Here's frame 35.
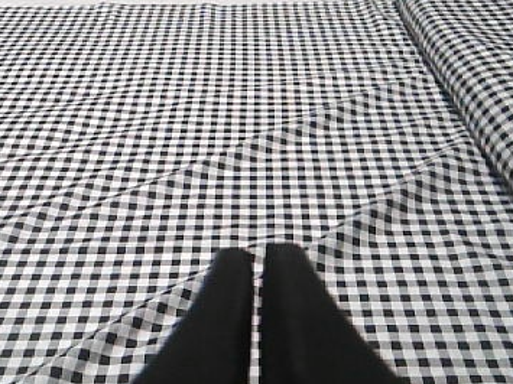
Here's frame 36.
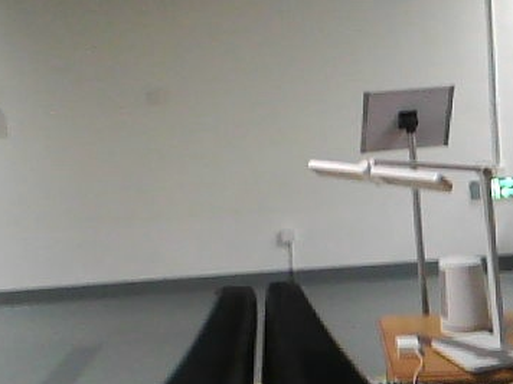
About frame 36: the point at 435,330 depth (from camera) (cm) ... 192.1
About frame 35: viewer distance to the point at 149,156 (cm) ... 96.4
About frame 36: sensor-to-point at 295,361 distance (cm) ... 9.0
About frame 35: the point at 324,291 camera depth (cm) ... 10.2
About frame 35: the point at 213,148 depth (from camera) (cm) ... 97.8
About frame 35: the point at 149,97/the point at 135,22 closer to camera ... point at 149,97
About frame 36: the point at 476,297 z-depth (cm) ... 188.3
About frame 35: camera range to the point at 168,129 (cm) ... 102.2
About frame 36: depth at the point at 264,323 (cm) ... 10.7
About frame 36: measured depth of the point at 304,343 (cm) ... 9.5
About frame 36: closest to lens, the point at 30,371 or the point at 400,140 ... point at 400,140
